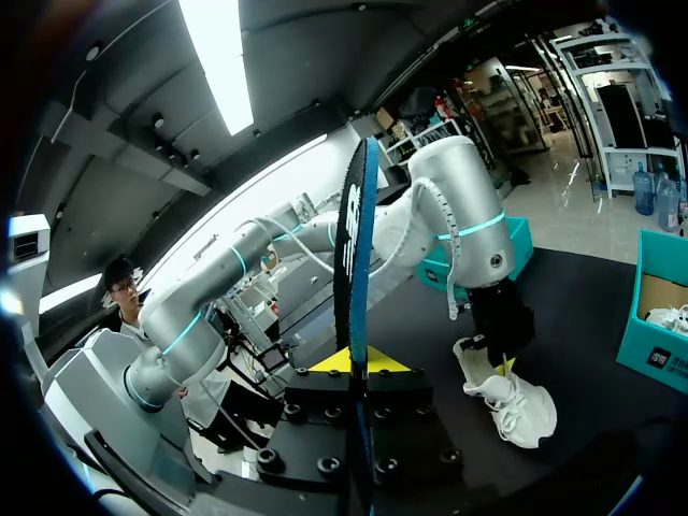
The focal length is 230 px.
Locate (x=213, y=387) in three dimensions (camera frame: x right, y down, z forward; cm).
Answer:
(-80.5, 67.2, 90.5)

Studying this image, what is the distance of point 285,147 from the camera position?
4.307 m

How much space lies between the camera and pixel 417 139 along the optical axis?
3592mm

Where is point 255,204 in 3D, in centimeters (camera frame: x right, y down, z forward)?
(-226.5, -128.1, 436.9)

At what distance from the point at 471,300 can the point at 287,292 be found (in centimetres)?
189.6

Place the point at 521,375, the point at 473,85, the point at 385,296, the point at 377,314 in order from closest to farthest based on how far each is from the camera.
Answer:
the point at 521,375 < the point at 377,314 < the point at 385,296 < the point at 473,85

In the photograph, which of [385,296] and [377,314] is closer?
[377,314]

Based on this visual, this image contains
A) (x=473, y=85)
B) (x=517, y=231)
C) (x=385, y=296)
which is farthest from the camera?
(x=473, y=85)

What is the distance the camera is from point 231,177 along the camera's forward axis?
158.90 inches

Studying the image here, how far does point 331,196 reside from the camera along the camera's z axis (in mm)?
4011

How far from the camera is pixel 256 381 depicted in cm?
174.6

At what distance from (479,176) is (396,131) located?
15.938ft

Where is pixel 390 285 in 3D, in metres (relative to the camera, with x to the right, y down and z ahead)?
(0.141, 0.099, 1.057)

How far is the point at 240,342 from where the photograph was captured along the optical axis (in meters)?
2.069

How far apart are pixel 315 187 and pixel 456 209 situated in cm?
488.8

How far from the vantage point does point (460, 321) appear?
2.032ft

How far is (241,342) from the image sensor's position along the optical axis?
2085 mm

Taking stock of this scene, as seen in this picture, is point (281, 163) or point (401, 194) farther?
point (281, 163)

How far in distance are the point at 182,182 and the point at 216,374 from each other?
3301 millimetres

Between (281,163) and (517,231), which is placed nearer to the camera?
(517,231)

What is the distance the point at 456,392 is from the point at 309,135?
5299 millimetres

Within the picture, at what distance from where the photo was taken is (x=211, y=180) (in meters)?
3.870

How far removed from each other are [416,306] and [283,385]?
1600 mm
